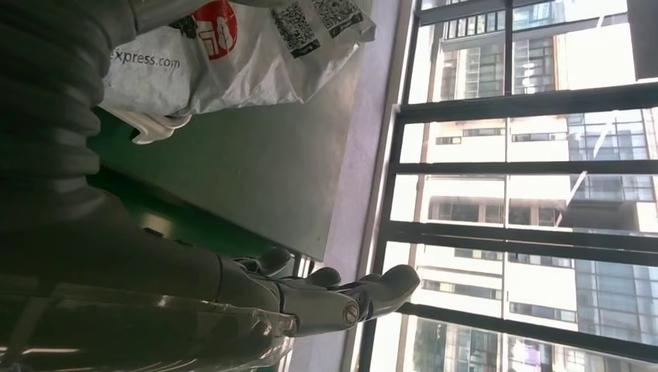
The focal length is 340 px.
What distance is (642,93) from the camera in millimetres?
1127

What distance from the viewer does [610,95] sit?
1178 millimetres

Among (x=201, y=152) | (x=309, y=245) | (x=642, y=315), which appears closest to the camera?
(x=201, y=152)

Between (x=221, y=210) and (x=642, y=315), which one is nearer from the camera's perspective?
(x=221, y=210)

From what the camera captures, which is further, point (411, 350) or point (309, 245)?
point (411, 350)

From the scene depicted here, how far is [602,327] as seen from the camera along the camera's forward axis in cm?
122.6

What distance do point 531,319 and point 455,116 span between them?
90.9cm

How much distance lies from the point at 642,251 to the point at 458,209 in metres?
0.640

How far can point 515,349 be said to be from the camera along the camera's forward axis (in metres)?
1.332

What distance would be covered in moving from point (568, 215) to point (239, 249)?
1.413m

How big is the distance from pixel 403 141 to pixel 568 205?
0.731 meters

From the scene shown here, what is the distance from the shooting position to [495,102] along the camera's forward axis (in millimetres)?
1418

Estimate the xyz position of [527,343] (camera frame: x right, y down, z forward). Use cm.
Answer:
(79.4, 61.2, 131.7)

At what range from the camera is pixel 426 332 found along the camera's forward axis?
1.500 metres

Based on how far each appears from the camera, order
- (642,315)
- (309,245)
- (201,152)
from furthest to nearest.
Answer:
1. (642,315)
2. (309,245)
3. (201,152)

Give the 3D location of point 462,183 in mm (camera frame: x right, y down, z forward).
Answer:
(618, -33, 1534)

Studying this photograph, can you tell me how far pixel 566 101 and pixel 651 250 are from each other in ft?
1.986

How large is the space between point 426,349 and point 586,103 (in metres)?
1.191

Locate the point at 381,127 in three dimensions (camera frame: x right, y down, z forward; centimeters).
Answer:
(25.2, -29.7, 157.2)

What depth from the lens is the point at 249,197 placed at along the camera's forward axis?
14.04 inches

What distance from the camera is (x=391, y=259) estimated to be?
5.042 feet

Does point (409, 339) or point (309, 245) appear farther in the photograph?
point (409, 339)

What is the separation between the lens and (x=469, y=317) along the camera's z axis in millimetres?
1418
